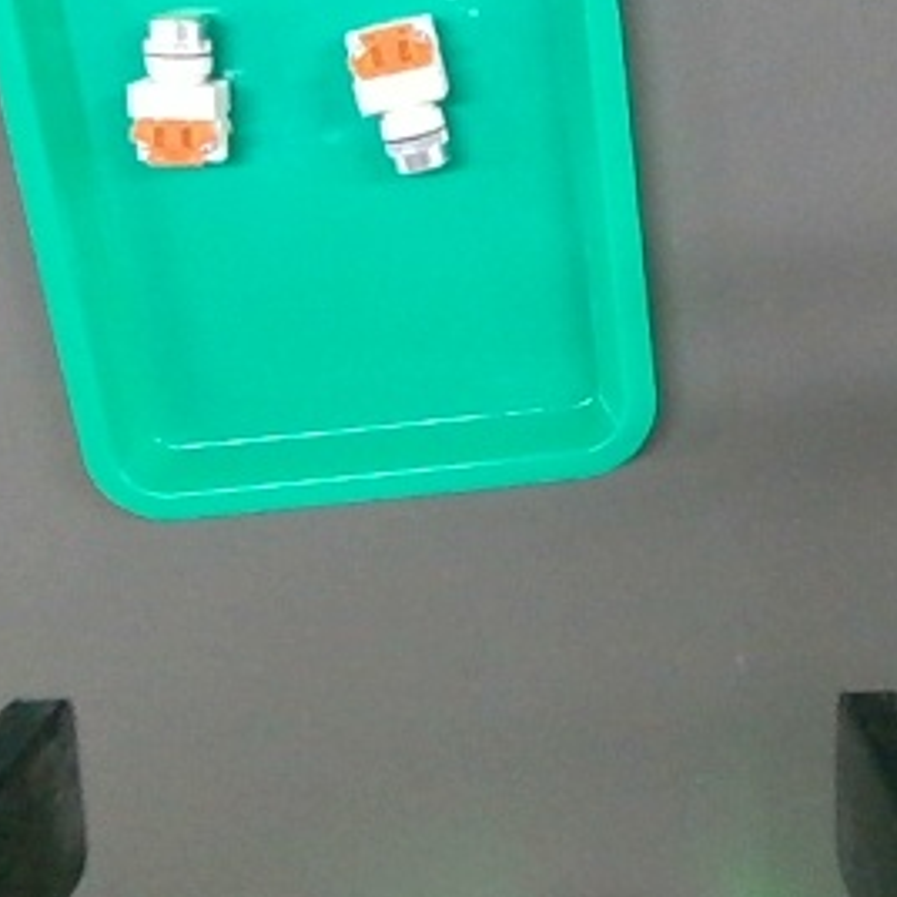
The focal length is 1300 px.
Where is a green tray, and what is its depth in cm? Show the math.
Position in the image: (292, 326)
Edges: (14, 155), (625, 78)
Span in the image = √((625 − 14)² + (155 − 78)²) = 616 px
True span ≈ 26.3 cm
Depth = focal length × true span / span in the image = 1300 × 26.3 / 616 = 55.5 cm
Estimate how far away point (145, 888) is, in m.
0.69
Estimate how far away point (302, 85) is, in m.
0.57
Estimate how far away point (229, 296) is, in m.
0.60
